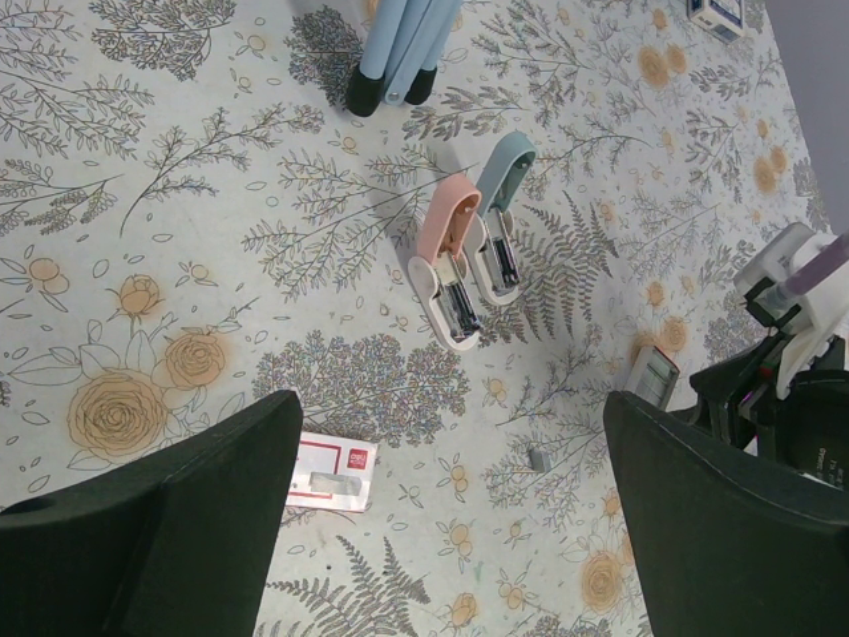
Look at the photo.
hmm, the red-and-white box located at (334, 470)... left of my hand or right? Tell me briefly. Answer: Left, I think.
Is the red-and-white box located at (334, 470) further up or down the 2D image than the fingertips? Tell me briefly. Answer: The red-and-white box located at (334, 470) is further down in the 2D image.
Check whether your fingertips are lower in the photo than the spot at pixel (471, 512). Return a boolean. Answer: False.
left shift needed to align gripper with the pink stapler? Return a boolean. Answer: True
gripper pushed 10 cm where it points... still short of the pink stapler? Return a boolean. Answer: True
